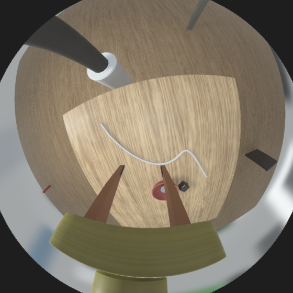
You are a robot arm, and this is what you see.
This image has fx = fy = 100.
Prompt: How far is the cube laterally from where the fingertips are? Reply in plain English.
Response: To be in line with the cube, the fingertips should slide 12.5 cm right.

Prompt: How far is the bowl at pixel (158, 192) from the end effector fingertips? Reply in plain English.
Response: Distance from the fingertips to the bowl: 20.0 cm.

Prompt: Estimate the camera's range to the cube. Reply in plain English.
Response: From where the picture was taken, the cube is about 28.4 cm away.

